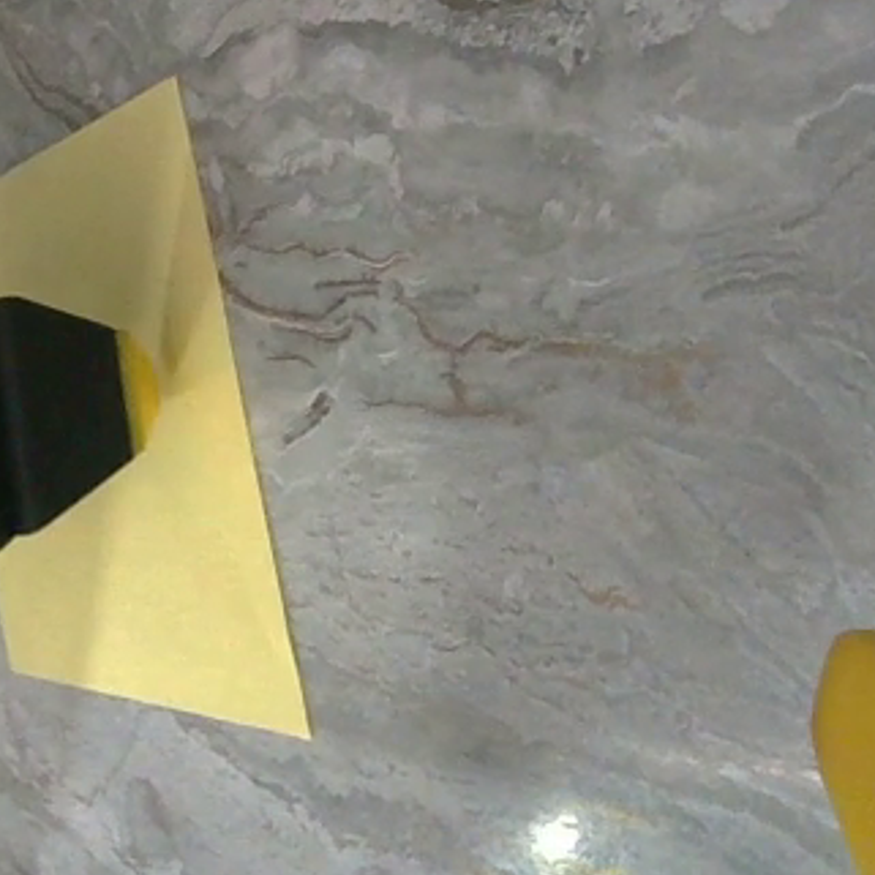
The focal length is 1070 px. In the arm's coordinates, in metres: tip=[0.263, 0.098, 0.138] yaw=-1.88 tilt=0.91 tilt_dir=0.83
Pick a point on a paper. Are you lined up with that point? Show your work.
Paper: at (148, 598)
Going straight down, the gripper lands at: (871, 440)
Gap right in the picture ≈ -0.219 m
Gap up in the picture ≈ -0.091 m
Picture right, in the arm's axes = (cos(yaw), sin(yaw)) = (cos(-1.88), sin(-1.88)) = (-0.304, -0.953)
Picture up, in the arm's axes = (-sin(yaw), cos(yaw)) = (0.953, -0.304)
Move = gap right × picture right + gap up × picture up = -0.219 × (-0.304, -0.953) + (-0.091) × (0.953, -0.304) = (-0.020, 0.236) m
Goal = tip + move = (0.263, 0.098) + (-0.020, 0.236) = (0.243, 0.334) m
Distance to move = √((-0.020)² + 0.236²) = 0.237 m
Lined up (within 0.02 m)? 0.237 ≥ 0.02, so no
